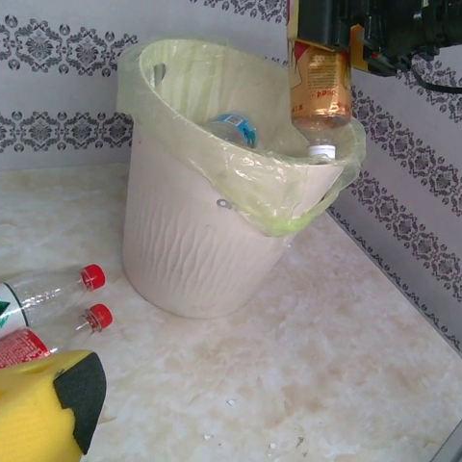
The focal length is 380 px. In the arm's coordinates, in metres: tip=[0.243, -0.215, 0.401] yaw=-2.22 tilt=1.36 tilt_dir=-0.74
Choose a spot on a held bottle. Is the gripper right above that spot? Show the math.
Held bottle: at (320, 91)
Going straight down, the gripper lands: below the image
Gap right in the image ~ 0.045 m
Gap up in the image ~ 0.338 m
Image right, in the arm's axes = (cos(yaw), sin(yaw)) = (cos(-2.22), sin(-2.22)) = (-0.605, -0.797)
Image up, in the arm's axes = (-sin(yaw), cos(yaw)) = (0.797, -0.605)
Move = gap right * image right + gap up * image up = 0.045 * (-0.605, -0.797) + 0.338 * (0.797, -0.605) = (0.242, -0.240) m
New position = tip + move = (0.243, -0.215) + (0.242, -0.240) = (0.485, -0.455) m
Length of the move = sqrt(0.242**2 + (-0.240)**2) = 0.341 m
Lined up (within 0.02 m)? 0.341 >= 0.02, so no
